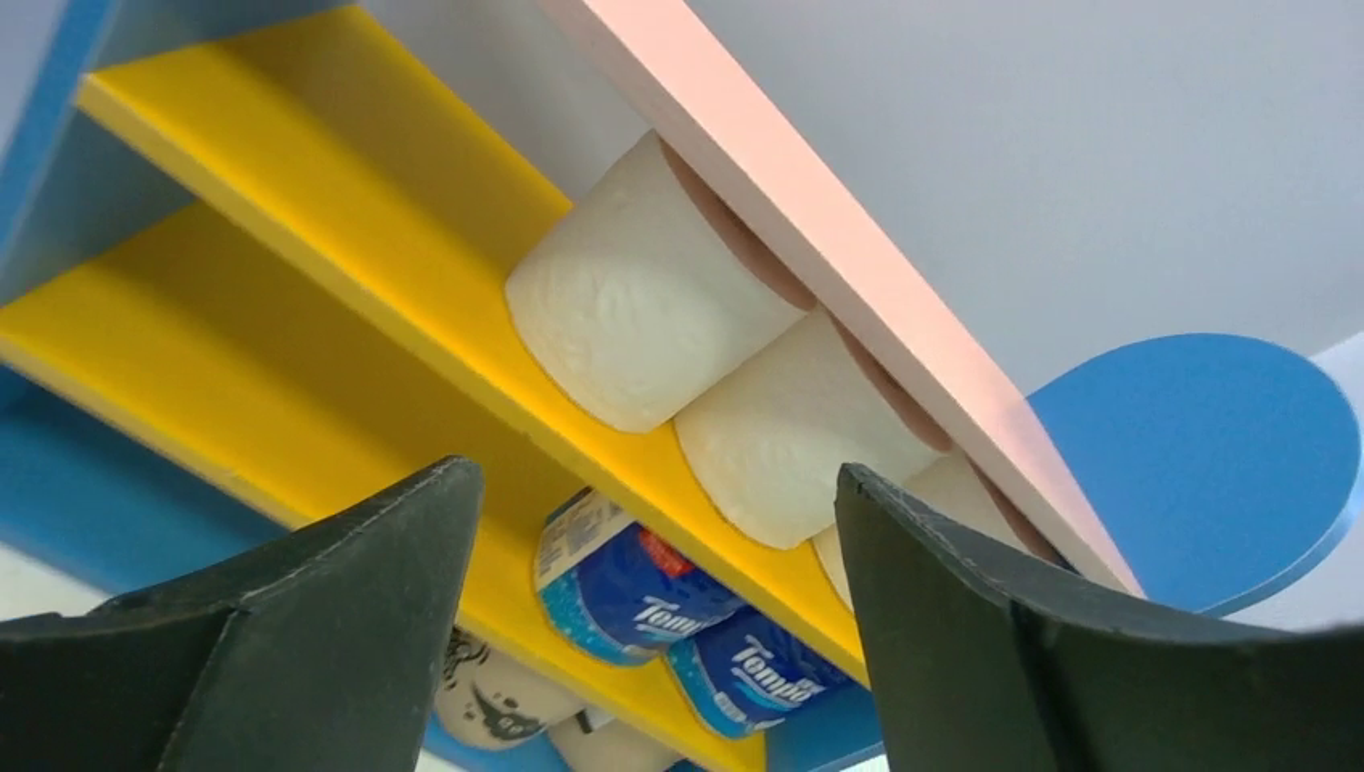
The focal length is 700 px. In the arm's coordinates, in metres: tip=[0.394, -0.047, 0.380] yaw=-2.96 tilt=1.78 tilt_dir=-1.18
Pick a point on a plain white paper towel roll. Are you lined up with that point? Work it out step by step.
Plain white paper towel roll: at (808, 410)
Going straight down, the gripper lands at: (406, 660)
Gap right in the picture ≈ 0.106 m
Gap up in the picture ≈ 0.146 m
Picture right, in the arm's axes = (cos(yaw), sin(yaw)) = (cos(-2.96), sin(-2.96)) = (-0.984, -0.181)
Picture up, in the arm's axes = (-sin(yaw), cos(yaw)) = (0.181, -0.984)
Move = gap right · picture right + gap up · picture up = 0.106 · (-0.984, -0.181) + 0.146 · (0.181, -0.984) = (-0.078, -0.163) m
New position = tip + move = (0.394, -0.047) + (-0.078, -0.163) = (0.316, -0.210) m
Length of the move = √((-0.078)² + (-0.163)²) = 0.181 m
Lined up (within 0.02 m)? 0.181 ≥ 0.02, so no
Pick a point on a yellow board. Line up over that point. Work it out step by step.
Yellow board: at (291, 116)
Going straight down, the gripper lands at: (406, 660)
Gap right in the picture ≈ -0.133 m
Gap up in the picture ≈ 0.183 m
Picture right, in the arm's axes = (cos(yaw), sin(yaw)) = (cos(-2.96), sin(-2.96)) = (-0.984, -0.181)
Picture up, in the arm's axes = (-sin(yaw), cos(yaw)) = (0.181, -0.984)
Move = gap right · picture right + gap up · picture up = -0.133 · (-0.984, -0.181) + 0.183 · (0.181, -0.984) = (0.164, -0.156) m
New position = tip + move = (0.394, -0.047) + (0.164, -0.156) = (0.558, -0.203) m
Length of the move = √(0.164² + (-0.156)²) = 0.226 m
Lined up to begin with (within 0.02 m)? 0.226 ≥ 0.02, so no
